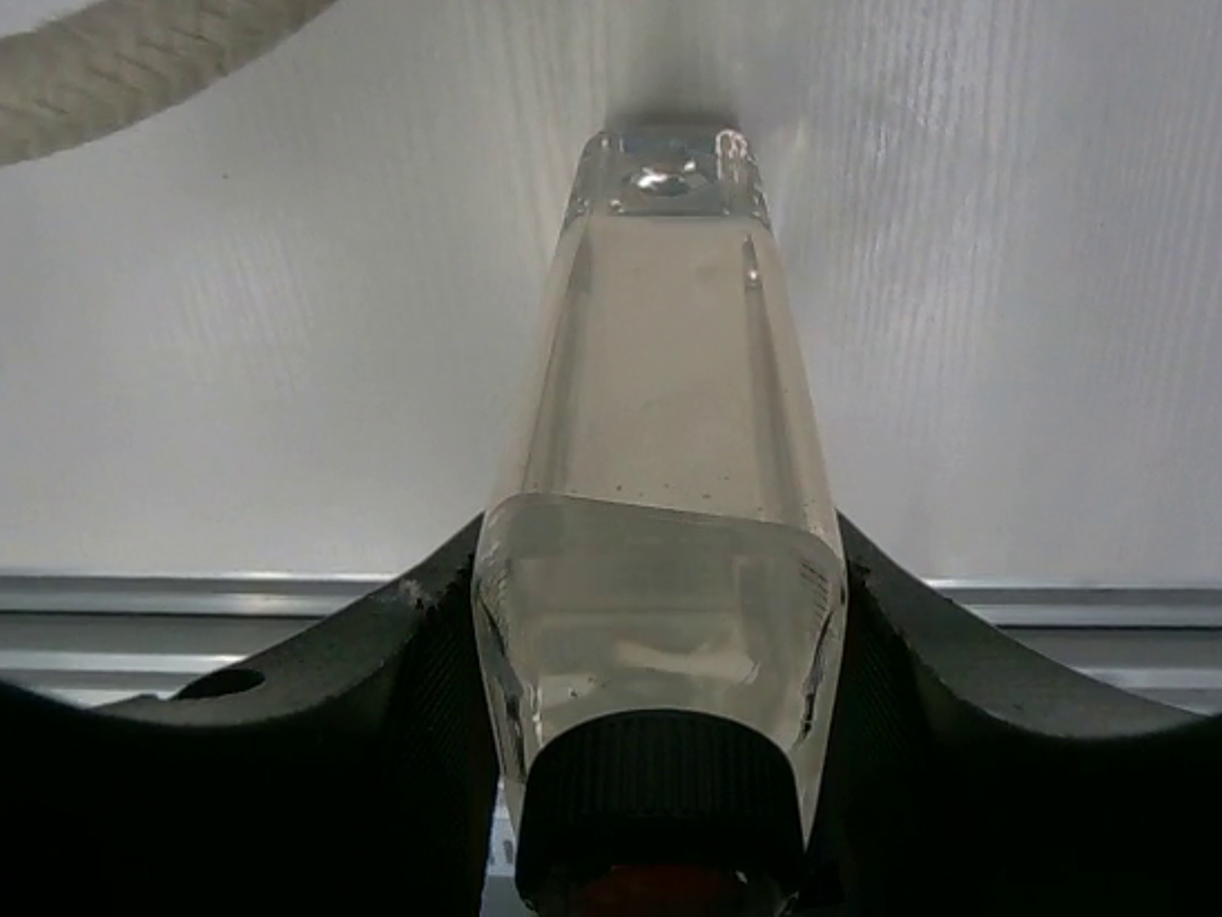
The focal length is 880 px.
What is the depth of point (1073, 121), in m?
0.24
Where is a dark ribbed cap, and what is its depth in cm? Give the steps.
Location: (652, 795)
Edge pixels: (523, 815), (797, 799)
Apparent span = √((797 − 523)² + (815 − 799)²) = 274 px
Actual span ≈ 2.7 cm
Distance from the camera = focal length × actual span ÷ apparent span = 880 × 2.7 ÷ 274 = 8.7 cm
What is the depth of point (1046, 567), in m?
0.31
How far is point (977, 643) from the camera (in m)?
0.09
